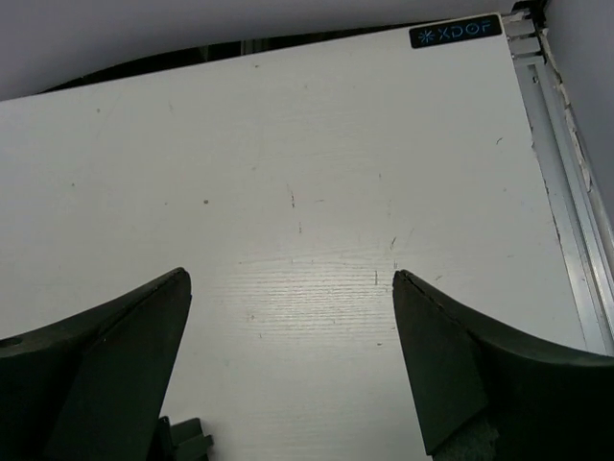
**Question:** What's the 3D distance the spot at pixel column 543, row 192 to the spot at pixel column 266, row 39 (centimeters)?
**Answer:** 42.7 cm

**Question:** From the camera's viewpoint, is the spot at pixel column 108, row 75 closer in than the spot at pixel column 248, row 318?
**Answer:** no

**Question:** From the spot at pixel column 288, row 448, how far is the spot at pixel column 88, row 388 (centimeters)?
**Answer:** 34.2 cm

**Question:** Please report the distance between the lens and the spot at pixel column 543, row 192. Give it in centimeters.
**Answer:** 39.4 cm

**Question:** depth of the spot at pixel column 288, row 448
Give it in centimeters.
**Answer:** 37.0 cm

